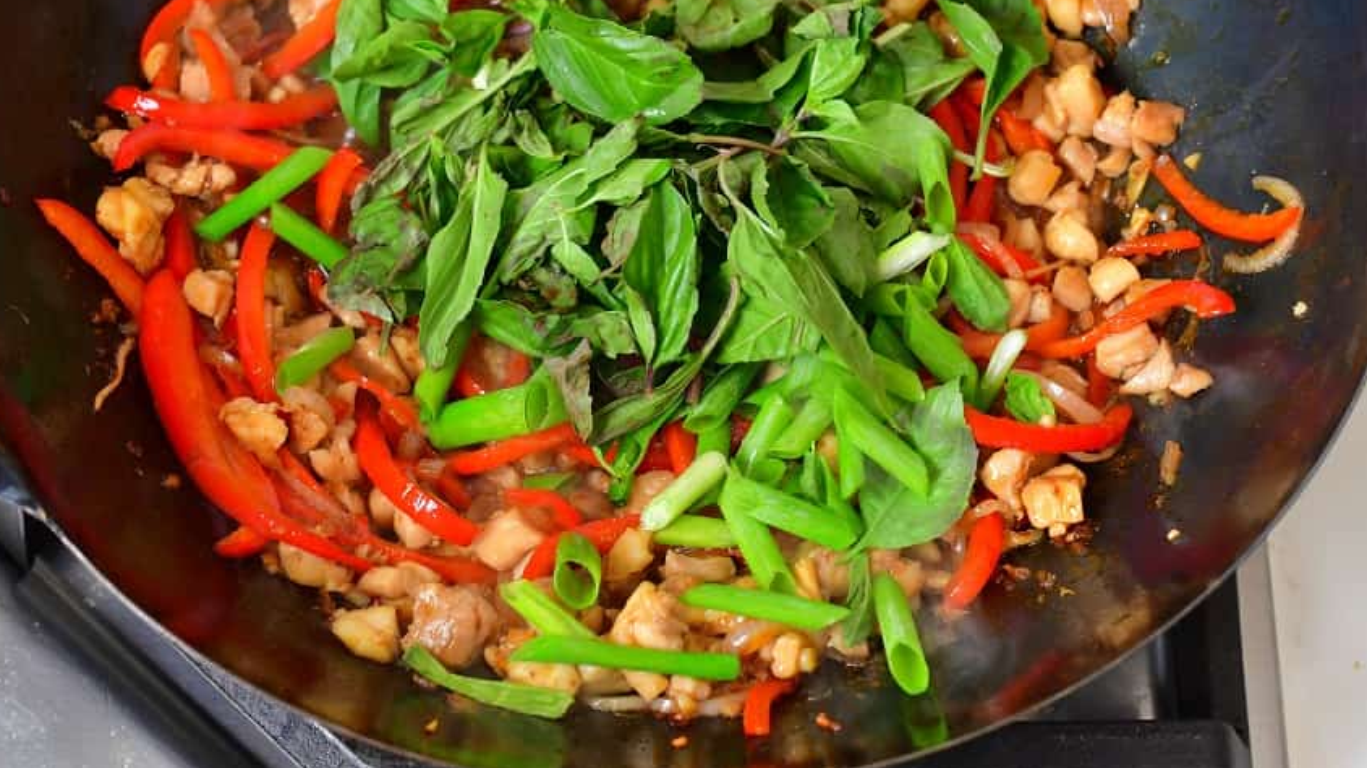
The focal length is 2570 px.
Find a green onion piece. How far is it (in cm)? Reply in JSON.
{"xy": [627, 658], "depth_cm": 58.7}
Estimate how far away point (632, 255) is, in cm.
61.4
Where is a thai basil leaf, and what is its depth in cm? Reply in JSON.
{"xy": [460, 261], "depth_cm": 62.1}
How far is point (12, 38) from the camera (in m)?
0.62
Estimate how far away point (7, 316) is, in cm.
59.7
